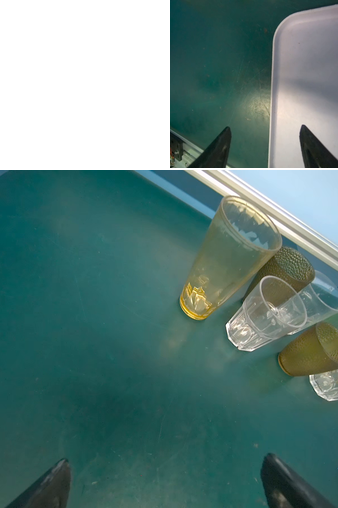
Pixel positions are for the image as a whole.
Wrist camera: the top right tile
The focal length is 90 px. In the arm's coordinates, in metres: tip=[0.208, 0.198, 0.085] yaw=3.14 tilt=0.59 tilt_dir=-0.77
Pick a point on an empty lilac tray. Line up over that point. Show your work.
Empty lilac tray: pixel (331, 73)
Spot straight below the gripper: (281, 105)
Offset right in the image: about 0.069 m
Offset up in the image: about 0.052 m
Image right, in the arm's axes = (cos(yaw), sin(yaw)) = (cos(3.14), sin(3.14)) = (-1.000, 0.002)
Image up, in the arm's axes = (-sin(yaw), cos(yaw)) = (-0.002, -1.000)
Move = offset right * image right + offset up * image up = 0.069 * (-1.000, 0.002) + 0.052 * (-0.002, -1.000) = (-0.069, -0.052) m
Target = tip + move = (0.208, 0.198) + (-0.069, -0.052) = (0.139, 0.146) m
Length of the move = sqrt((-0.069)^2 + (-0.052)^2) = 0.086 m
Lined up already (within 0.02 m)? 0.086 >= 0.02, so no
